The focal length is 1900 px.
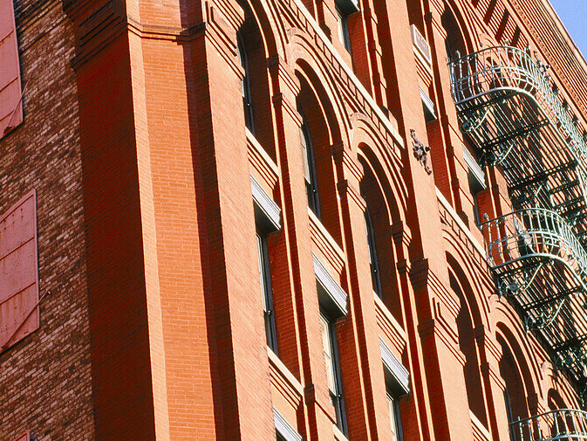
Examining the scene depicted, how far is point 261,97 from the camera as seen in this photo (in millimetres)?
28527

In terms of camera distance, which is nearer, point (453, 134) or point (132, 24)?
point (132, 24)

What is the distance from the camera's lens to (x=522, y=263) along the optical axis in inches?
1384

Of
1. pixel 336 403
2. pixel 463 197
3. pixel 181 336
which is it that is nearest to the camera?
pixel 181 336

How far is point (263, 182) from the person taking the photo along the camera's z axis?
1067 inches

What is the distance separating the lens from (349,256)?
29240mm

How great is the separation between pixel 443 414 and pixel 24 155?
8.23 m

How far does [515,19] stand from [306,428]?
770 inches

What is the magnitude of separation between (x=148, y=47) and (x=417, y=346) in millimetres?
7968

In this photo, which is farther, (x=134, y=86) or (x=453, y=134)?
(x=453, y=134)

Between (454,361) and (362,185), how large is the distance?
10.8 feet

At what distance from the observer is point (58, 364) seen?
23.6 metres

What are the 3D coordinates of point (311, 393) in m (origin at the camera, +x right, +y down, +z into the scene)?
(0.25, 2.31, 25.47)

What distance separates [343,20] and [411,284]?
18.2 ft

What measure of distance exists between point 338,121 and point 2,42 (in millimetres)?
5986

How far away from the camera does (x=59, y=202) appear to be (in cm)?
2490

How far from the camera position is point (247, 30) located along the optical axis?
2893 cm

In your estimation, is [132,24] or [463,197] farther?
[463,197]

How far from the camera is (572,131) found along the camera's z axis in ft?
126

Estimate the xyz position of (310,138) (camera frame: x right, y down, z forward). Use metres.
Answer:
(0.27, -1.31, 30.34)

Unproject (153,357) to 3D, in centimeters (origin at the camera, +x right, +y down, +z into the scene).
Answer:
(-163, 159, 2214)

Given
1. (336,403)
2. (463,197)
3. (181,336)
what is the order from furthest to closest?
(463,197) → (336,403) → (181,336)

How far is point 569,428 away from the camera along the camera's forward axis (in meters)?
36.4
